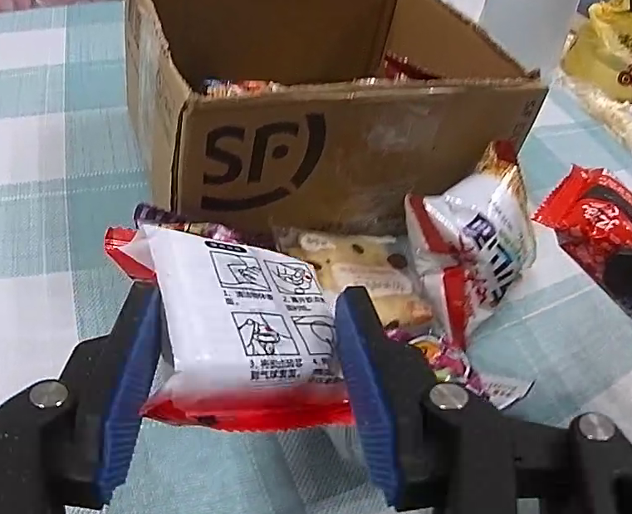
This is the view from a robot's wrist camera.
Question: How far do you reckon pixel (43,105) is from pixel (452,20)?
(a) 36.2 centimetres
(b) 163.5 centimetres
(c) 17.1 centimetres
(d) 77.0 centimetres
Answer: (a) 36.2 centimetres

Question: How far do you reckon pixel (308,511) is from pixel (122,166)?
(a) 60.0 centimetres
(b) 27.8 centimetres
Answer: (b) 27.8 centimetres

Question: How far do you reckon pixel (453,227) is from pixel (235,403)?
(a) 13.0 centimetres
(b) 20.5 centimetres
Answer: (b) 20.5 centimetres

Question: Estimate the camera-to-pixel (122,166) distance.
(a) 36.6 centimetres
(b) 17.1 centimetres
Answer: (a) 36.6 centimetres

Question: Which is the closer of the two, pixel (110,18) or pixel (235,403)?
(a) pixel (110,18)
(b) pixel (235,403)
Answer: (b) pixel (235,403)

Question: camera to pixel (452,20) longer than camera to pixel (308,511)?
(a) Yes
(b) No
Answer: (a) Yes

